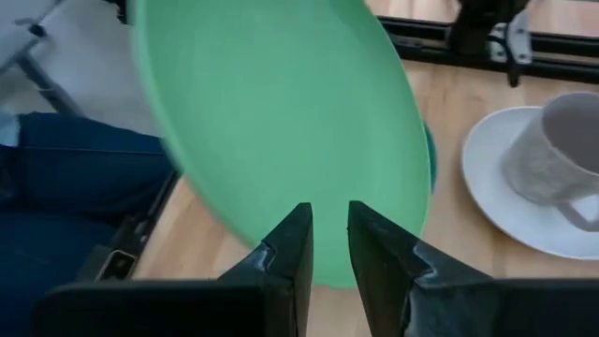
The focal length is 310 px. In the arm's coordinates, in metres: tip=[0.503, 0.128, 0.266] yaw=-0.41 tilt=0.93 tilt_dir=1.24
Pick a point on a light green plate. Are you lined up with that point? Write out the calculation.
Light green plate: pixel (329, 93)
Going straight down, the gripper lands at: (335, 316)
Gap right in the image ~ 0.004 m
Gap up in the image ~ 0.139 m
Image right, in the arm's axes = (cos(yaw), sin(yaw)) = (cos(-0.41), sin(-0.41)) = (0.917, -0.399)
Image up, in the arm's axes = (-sin(yaw), cos(yaw)) = (0.399, 0.917)
Move = gap right * image right + gap up * image up = 0.004 * (0.917, -0.399) + 0.139 * (0.399, 0.917) = (0.059, 0.126) m
Target = tip + move = (0.503, 0.128) + (0.059, 0.126) = (0.562, 0.254) m
Distance to move = sqrt(0.059**2 + 0.126**2) = 0.139 m
Lined up (within 0.02 m)? 0.139 >= 0.02, so no
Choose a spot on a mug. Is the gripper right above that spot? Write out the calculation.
Mug: pixel (549, 163)
Going straight down, the gripper lands at: (335, 316)
Gap right in the image ~ 0.227 m
Gap up in the image ~ 0.132 m
Image right, in the arm's axes = (cos(yaw), sin(yaw)) = (cos(-0.41), sin(-0.41)) = (0.917, -0.399)
Image up, in the arm's axes = (-sin(yaw), cos(yaw)) = (0.399, 0.917)
Move = gap right * image right + gap up * image up = 0.227 * (0.917, -0.399) + 0.132 * (0.399, 0.917) = (0.261, 0.030) m
Target = tip + move = (0.503, 0.128) + (0.261, 0.030) = (0.764, 0.158) m
Distance to move = sqrt(0.261**2 + 0.030**2) = 0.263 m
Lined up (within 0.02 m)? 0.263 >= 0.02, so no
